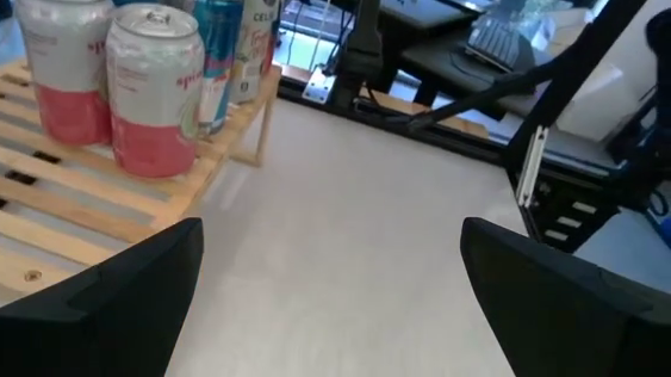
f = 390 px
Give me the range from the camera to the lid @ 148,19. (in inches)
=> I'd say 9.9in.
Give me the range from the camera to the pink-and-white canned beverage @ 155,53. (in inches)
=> I'd say 9.5in.
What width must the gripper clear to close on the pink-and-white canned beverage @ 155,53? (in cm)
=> Maybe 6.0cm.
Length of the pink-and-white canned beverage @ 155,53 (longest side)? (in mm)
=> 125mm.
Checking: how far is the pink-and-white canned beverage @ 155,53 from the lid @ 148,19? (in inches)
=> Around 1.1in, point to point.
